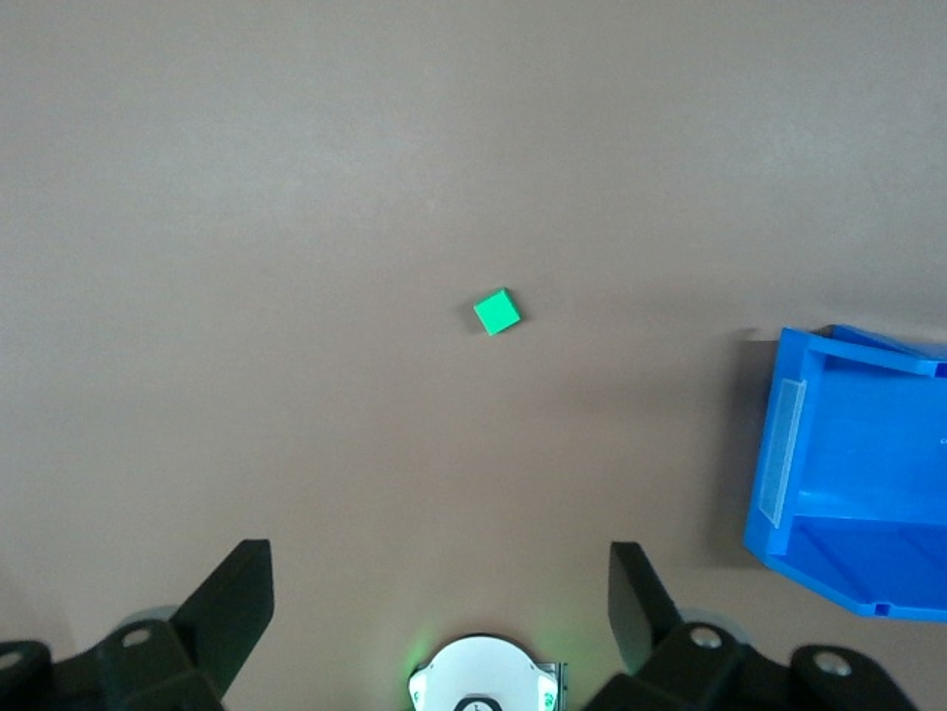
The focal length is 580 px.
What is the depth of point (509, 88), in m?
0.557
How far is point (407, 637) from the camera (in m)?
0.712
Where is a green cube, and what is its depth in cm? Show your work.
Pixel: (497, 311)
Edge pixels: (489, 296), (505, 328)
Span in the image = sqrt((505 - 489)**2 + (328 - 296)**2) = 36 px
True span ~ 3.6 cm
Distance from the camera = focal length * true span / span in the image = 580 * 3.6 / 36 = 58.0 cm
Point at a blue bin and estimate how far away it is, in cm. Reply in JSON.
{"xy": [847, 517], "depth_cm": 64.2}
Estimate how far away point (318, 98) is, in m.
0.570
